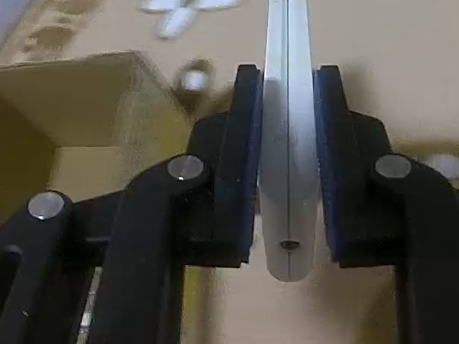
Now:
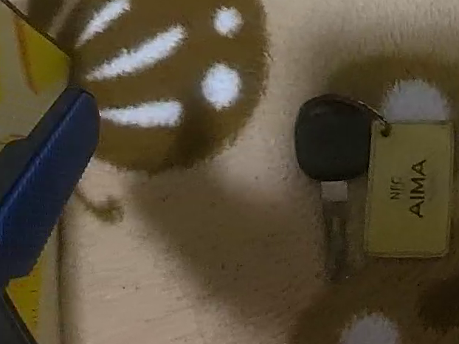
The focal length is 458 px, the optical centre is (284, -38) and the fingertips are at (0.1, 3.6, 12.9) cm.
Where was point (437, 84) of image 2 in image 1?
out of view
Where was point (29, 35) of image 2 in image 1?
[189, 125]
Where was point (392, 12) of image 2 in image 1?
[427, 108]
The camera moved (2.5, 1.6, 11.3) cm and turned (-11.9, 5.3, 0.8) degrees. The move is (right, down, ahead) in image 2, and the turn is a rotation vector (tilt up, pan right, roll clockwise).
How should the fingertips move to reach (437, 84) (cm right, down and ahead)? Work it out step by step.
Same point in image 1: out of view, so can't triangulate
Depth by eye ≈ 15.8 cm
Right of the camera ≈ 5.6 cm
Down from the camera ≈ 4.5 cm
From the fingertips = (right, down, depth) − fingertips = (5.6, 4.5, 15.8) − (0.1, 3.6, 12.9) = (5.5, 0.9, 2.9) cm
If I closed now, would that point be between the fingertips? no
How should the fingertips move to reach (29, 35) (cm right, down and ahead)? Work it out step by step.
Same point in image 1: (189, 125)
Lens distortion: too large to triangulate
Depth by eye ≈ 17.8 cm
Right of the camera ≈ -11.3 cm
Down from the camera ≈ 3.2 cm
From the fingertips = (right, down, depth) − fingertips = (-11.3, 3.2, 17.8) − (0.1, 3.6, 12.9) = (-11.4, -0.4, 4.9) cm
If I closed now, would that point be between the fingertips? no
